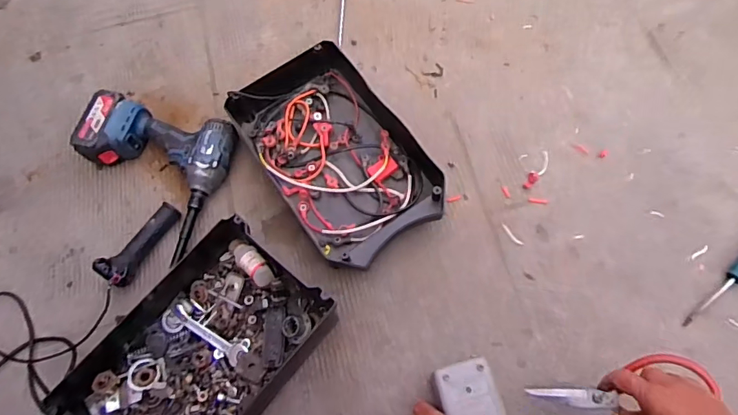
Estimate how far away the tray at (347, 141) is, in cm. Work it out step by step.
Edge pixels: (276, 67), (393, 239)
True size parallel to the image plane ≈ 33.0 cm
Size in pixels = √((393 − 276)² + (239 − 67)²) = 208 px
Focal length ≈ 490 px
Distance = focal length × true size ÷ size in pixels = 490 × 33.0 ÷ 208 = 77.7 cm
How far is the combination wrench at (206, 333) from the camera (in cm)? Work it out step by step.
Edge pixels: (175, 304), (239, 358)
True size parallel to the image plane ≈ 12.0 cm
Size in pixels = √((239 − 175)² + (358 − 304)²) = 84 px
Distance = focal length × true size ÷ size in pixels = 490 × 12.0 ÷ 84 = 70.0 cm
